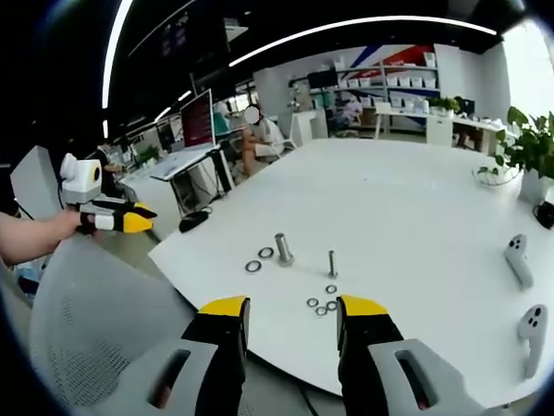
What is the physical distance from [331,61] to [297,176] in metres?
5.682

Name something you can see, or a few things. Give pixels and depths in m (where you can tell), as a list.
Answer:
- person (256, 128): 2.493 m
- mesh chair (94, 341)
- thick stud (283, 249): 0.357 m

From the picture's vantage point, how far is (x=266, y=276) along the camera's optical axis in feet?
1.182

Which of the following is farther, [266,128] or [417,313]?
[266,128]

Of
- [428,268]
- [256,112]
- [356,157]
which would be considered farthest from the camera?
[256,112]

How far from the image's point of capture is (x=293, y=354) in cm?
21.6

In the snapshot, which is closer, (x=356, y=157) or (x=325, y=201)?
(x=325, y=201)

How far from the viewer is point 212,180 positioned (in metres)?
2.384

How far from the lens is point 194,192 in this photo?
2.764m

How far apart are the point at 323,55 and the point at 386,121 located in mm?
2703

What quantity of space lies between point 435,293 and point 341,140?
1090 millimetres

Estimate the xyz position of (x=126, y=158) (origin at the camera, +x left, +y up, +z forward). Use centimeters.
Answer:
(375.1, 124.3, 368.1)

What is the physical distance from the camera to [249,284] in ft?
1.157

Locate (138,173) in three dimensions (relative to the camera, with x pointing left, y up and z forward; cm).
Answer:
(244.1, 61.9, 277.2)

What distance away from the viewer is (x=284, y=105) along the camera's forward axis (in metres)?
5.529

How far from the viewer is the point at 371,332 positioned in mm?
63

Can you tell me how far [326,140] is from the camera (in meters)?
1.215

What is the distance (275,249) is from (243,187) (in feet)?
1.442
